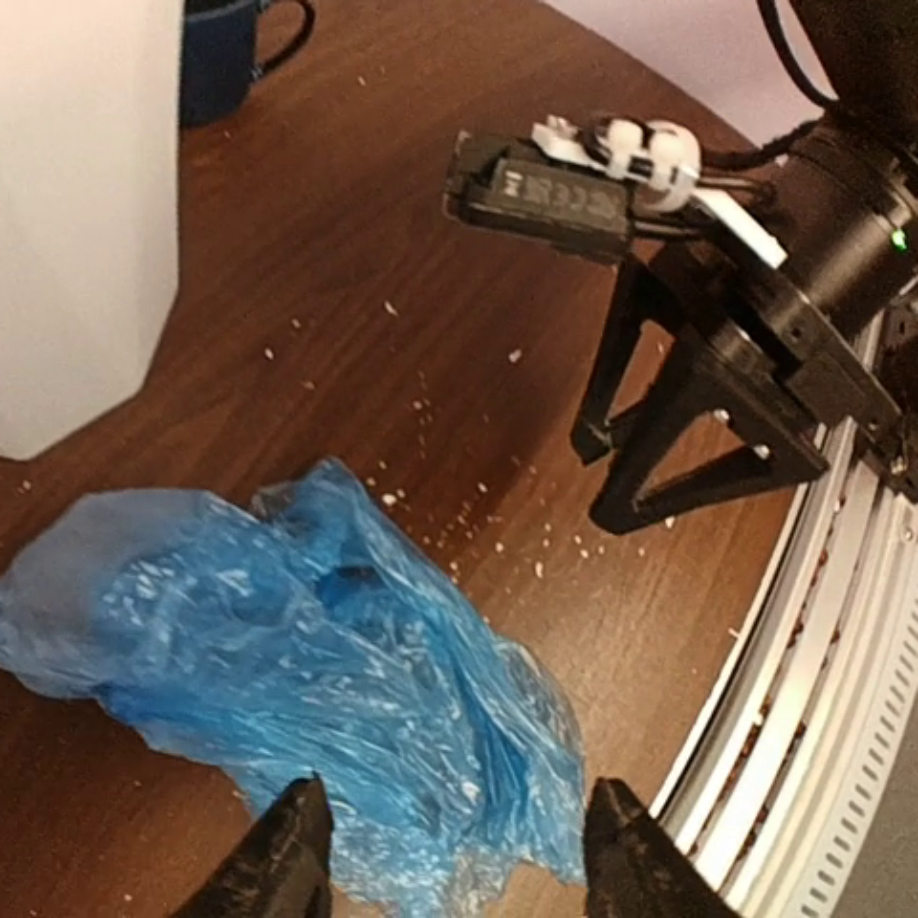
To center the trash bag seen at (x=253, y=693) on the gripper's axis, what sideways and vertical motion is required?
left 59 millimeters, then down 42 millimeters

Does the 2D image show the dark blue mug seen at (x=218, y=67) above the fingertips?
yes

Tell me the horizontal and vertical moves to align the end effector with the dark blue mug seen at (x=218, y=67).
left 136 millimeters, then up 176 millimeters

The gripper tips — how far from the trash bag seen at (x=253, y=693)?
100 millimeters

